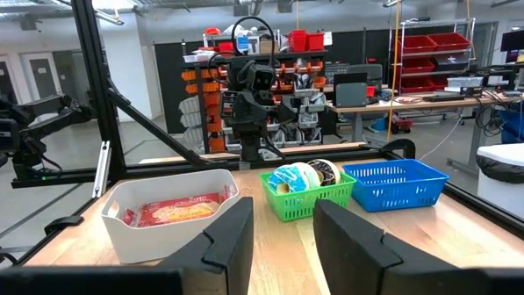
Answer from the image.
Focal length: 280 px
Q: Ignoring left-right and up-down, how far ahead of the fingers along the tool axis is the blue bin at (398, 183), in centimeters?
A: 33.2 cm
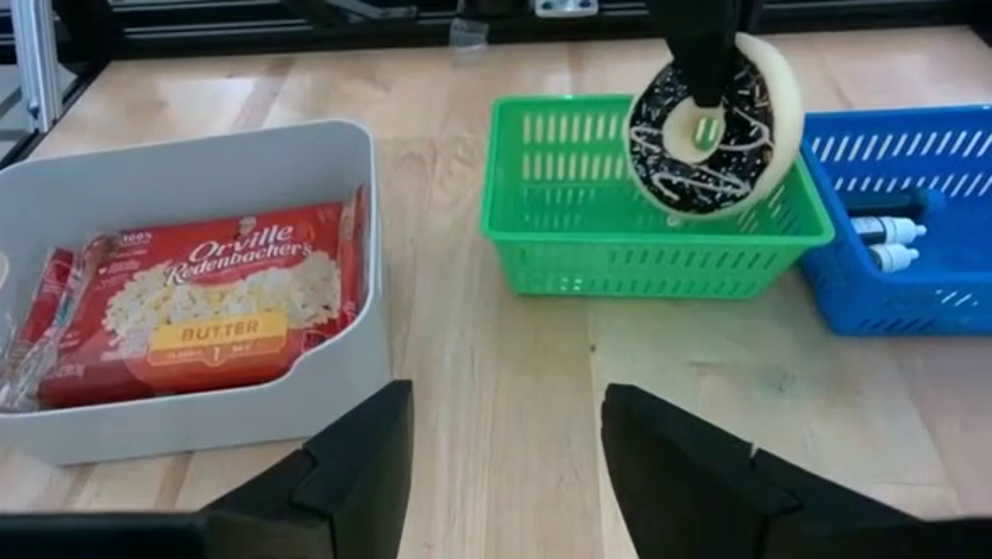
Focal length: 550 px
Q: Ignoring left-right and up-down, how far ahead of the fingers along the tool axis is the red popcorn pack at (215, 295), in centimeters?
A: 14.2 cm
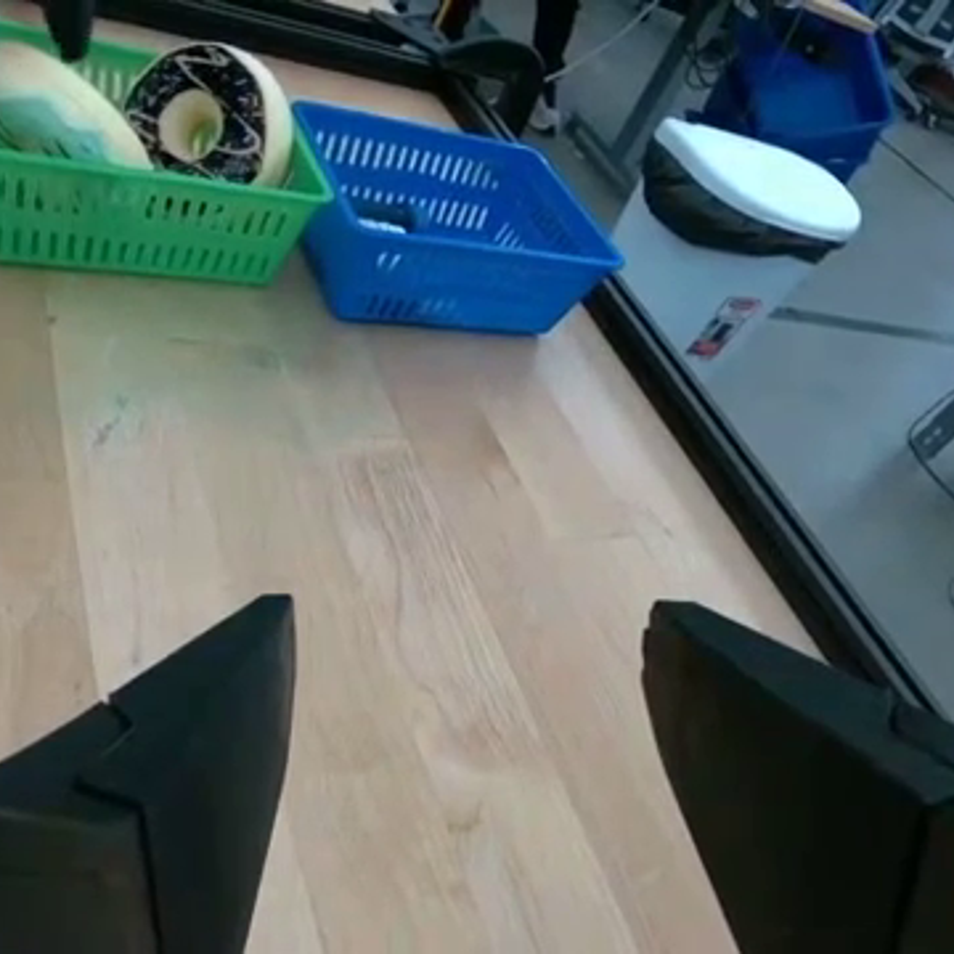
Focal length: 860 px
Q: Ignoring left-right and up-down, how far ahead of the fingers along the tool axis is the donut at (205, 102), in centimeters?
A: 31.6 cm
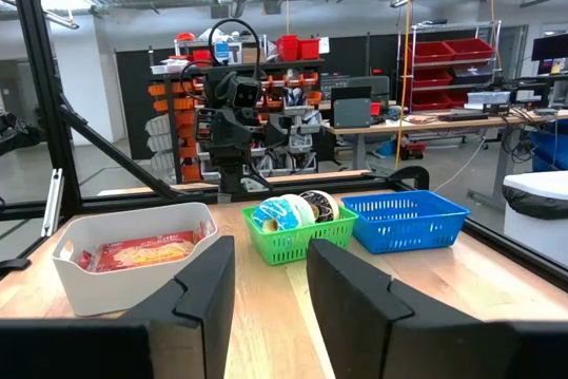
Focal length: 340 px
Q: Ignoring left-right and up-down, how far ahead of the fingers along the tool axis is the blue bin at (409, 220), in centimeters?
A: 33.2 cm
